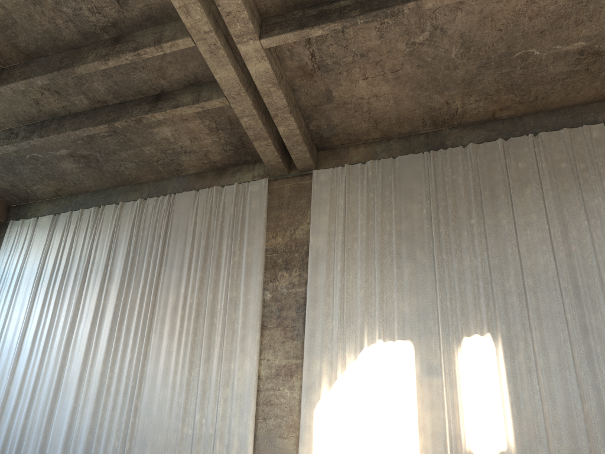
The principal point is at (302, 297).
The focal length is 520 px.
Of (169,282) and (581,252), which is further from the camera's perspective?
(169,282)

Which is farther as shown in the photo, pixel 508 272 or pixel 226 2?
pixel 508 272

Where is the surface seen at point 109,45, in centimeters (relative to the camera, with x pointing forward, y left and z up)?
(957, 356, 463)

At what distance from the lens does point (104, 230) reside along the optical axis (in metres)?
13.1

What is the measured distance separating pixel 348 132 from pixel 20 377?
9.36 meters

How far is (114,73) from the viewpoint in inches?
409

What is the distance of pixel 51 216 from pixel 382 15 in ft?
32.9

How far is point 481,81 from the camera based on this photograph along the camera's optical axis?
1024 cm

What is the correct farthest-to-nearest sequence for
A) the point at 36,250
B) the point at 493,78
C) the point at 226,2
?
the point at 36,250 > the point at 493,78 > the point at 226,2

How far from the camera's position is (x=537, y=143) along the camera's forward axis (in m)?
10.5

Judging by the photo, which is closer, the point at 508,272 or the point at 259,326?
the point at 508,272

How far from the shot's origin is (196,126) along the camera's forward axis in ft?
38.3

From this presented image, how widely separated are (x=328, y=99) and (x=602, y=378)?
24.1 feet

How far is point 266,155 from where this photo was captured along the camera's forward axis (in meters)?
11.7

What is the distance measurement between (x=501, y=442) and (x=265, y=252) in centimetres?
612

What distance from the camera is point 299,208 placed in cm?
1177

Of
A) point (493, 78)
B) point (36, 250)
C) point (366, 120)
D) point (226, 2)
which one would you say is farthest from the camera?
point (36, 250)

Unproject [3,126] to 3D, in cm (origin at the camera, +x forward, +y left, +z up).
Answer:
(1192, 687, 392)

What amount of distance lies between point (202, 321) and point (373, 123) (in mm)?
5709

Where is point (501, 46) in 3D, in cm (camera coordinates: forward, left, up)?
(950, -365, 459)

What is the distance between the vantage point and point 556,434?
8.16m

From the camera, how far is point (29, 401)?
11.6 metres

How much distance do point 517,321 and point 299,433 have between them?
4342 mm
